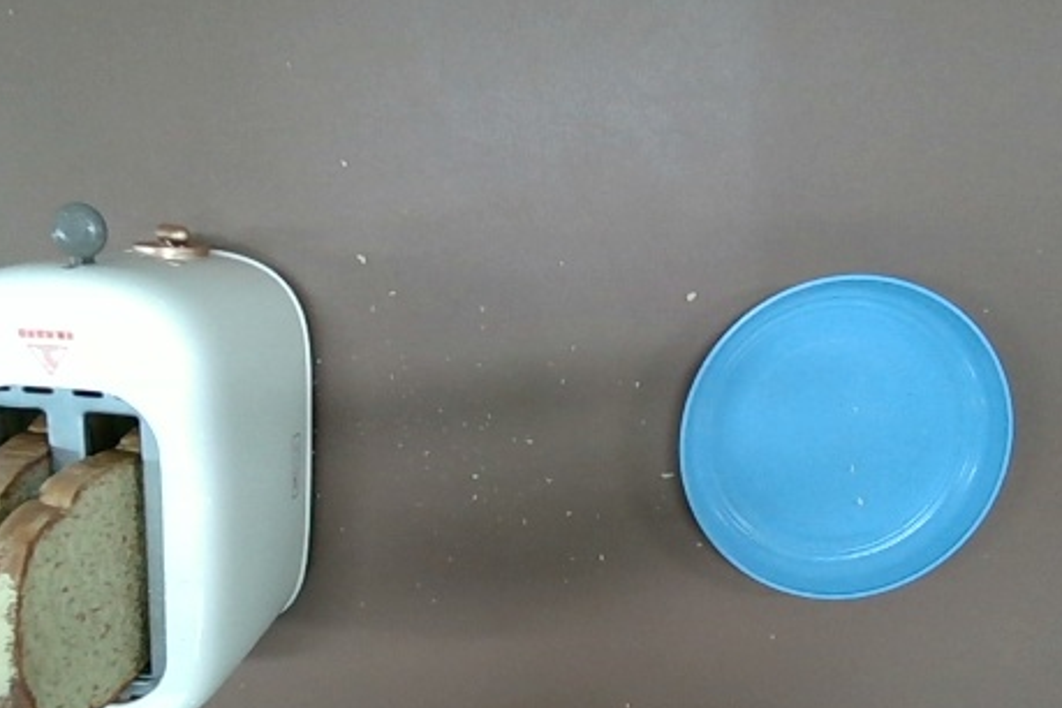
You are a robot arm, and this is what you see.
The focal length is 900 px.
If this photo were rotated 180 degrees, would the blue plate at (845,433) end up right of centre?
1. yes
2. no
2
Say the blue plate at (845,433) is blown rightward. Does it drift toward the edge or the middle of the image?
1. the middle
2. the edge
2
